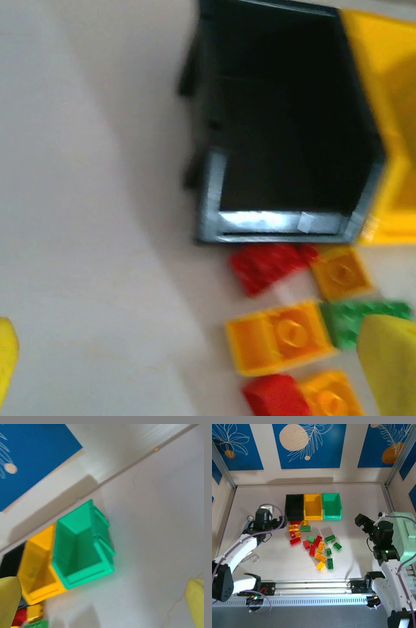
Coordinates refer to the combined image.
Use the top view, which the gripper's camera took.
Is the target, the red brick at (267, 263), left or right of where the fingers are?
right

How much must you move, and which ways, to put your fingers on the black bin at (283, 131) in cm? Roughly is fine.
right: 9, up: 0, forward: 23

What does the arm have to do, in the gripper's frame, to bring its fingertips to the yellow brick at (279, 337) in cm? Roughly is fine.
right: 6, down: 8, forward: 8

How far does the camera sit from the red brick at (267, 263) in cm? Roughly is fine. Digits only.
23

